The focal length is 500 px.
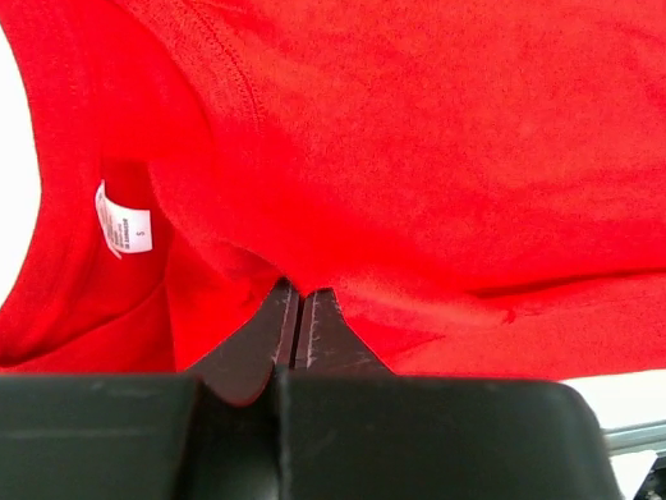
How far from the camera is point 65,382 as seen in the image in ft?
0.112

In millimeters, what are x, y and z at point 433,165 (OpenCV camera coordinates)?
(52, -44, 260)

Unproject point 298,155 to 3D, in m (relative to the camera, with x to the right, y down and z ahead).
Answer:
(-0.016, -0.043, 0.228)

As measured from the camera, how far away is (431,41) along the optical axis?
0.231 metres

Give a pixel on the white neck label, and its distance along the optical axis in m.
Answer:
[124, 219], 0.196 m

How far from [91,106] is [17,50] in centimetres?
3.0

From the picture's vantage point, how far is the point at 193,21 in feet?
0.618

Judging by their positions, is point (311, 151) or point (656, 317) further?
point (656, 317)

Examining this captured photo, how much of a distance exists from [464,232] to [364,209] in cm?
6.7

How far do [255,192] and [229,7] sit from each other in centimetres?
7.7

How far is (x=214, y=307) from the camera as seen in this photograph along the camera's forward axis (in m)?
0.223

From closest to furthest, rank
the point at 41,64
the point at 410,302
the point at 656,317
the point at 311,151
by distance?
the point at 41,64 < the point at 311,151 < the point at 410,302 < the point at 656,317

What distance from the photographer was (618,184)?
0.307 meters

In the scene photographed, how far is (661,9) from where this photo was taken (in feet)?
0.880

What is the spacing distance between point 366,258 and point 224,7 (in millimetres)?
139

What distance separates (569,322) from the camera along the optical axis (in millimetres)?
315

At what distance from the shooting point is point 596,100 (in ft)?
0.916

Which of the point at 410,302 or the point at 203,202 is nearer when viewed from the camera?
the point at 203,202
